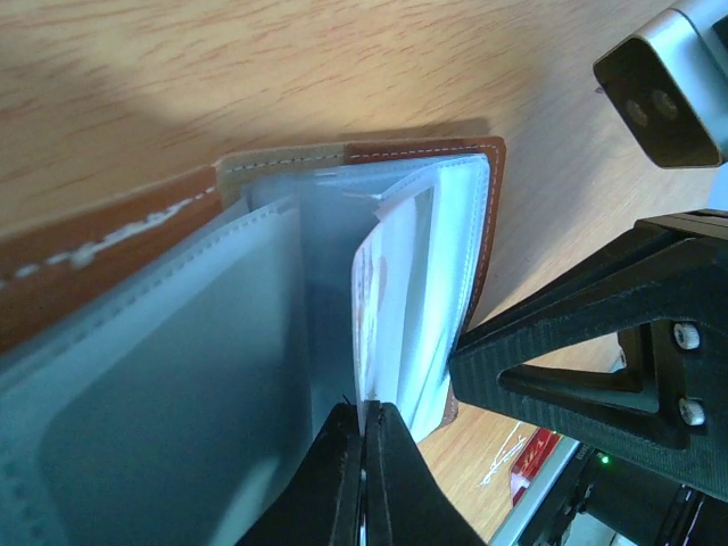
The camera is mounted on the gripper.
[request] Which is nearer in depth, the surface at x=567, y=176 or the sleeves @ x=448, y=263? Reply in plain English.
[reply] For the surface at x=567, y=176 versus the sleeves @ x=448, y=263, closer to the camera is the sleeves @ x=448, y=263.
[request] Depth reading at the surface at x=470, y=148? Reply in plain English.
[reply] Relative to the camera, the surface at x=470, y=148 sits at a depth of 12.8 cm.
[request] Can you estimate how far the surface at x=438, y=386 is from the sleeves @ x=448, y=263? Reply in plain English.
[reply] The distance separating the sleeves @ x=448, y=263 and the surface at x=438, y=386 is roughly 4.3 cm.
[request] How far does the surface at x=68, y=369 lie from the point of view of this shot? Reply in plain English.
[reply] The range from the camera to the surface at x=68, y=369 is 6.8 cm.
